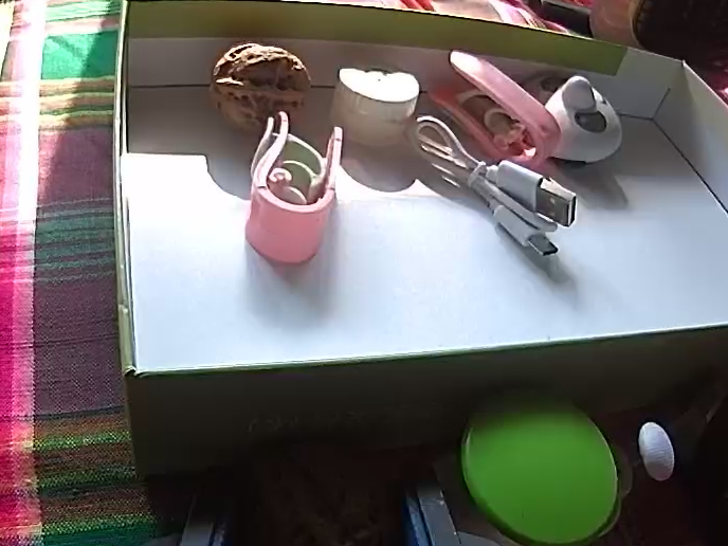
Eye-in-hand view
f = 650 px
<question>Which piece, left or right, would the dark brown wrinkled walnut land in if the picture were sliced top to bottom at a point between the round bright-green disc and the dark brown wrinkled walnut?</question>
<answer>left</answer>
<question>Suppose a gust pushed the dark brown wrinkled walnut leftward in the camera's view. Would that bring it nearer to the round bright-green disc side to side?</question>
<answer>no</answer>
